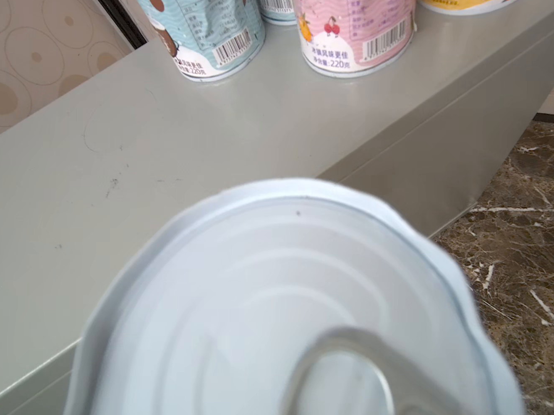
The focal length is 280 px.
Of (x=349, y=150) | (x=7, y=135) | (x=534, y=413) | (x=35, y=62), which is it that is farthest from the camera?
(x=35, y=62)

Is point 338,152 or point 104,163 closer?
point 338,152

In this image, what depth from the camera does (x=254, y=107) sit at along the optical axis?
0.618 feet

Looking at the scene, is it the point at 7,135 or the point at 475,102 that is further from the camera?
the point at 7,135

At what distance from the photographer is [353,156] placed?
0.155 metres

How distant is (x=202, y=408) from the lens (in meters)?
0.071

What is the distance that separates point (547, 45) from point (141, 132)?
0.934ft

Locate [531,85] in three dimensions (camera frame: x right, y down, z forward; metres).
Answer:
(0.205, -0.092, 0.212)

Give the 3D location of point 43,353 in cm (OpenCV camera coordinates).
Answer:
(-11.8, 7.0, 15.3)

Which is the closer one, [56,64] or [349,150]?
[349,150]

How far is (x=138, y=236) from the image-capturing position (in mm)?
169

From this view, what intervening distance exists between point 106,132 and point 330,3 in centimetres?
17.9

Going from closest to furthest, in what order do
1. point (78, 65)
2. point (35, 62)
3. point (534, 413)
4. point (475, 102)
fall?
point (475, 102), point (534, 413), point (35, 62), point (78, 65)

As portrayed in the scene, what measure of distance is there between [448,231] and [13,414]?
51.9 centimetres

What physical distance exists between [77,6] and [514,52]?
88.4 centimetres

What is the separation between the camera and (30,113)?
2.189 feet

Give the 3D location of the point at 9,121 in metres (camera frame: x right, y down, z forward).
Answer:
(-0.560, -0.169, 0.641)

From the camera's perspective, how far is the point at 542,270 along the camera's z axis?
38.7 centimetres

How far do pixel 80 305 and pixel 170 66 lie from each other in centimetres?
17.7

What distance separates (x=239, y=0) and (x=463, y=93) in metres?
0.153

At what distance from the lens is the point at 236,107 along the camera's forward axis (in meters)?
0.193

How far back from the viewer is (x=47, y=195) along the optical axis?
209mm

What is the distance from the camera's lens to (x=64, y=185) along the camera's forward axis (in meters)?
0.208
